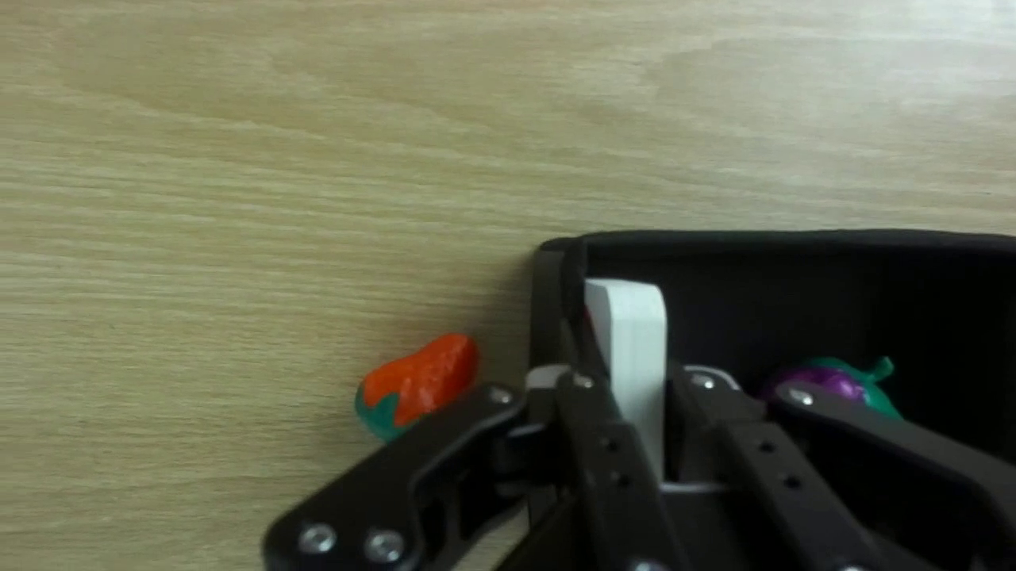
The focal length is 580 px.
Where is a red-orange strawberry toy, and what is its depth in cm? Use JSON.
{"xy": [429, 376], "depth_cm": 20.8}
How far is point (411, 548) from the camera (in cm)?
8.5
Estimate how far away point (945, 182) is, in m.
0.249
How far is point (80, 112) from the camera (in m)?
0.216
